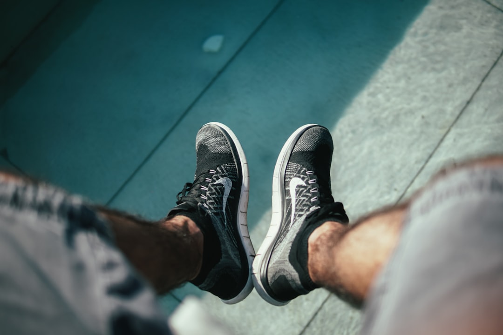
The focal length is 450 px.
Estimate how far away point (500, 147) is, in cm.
75.7
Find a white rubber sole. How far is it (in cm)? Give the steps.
Pixel: (275, 218)
Opposite edges: (262, 298), (299, 128)
Span in the image = sqrt((299 - 262)**2 + (298 - 128)**2) = 174 px
True span ~ 27.7 cm
Distance from the camera = focal length * true span / span in the image = 450 * 27.7 / 174 = 71.6 cm
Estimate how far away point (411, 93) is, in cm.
78.9
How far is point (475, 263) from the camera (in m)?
0.371
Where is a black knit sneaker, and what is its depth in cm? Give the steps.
Pixel: (296, 215)
Opposite edges: (276, 305), (316, 124)
Span in the image = sqrt((316 - 276)**2 + (305 - 124)**2) = 185 px
True span ~ 28.3 cm
Distance from the camera = focal length * true span / span in the image = 450 * 28.3 / 185 = 68.8 cm
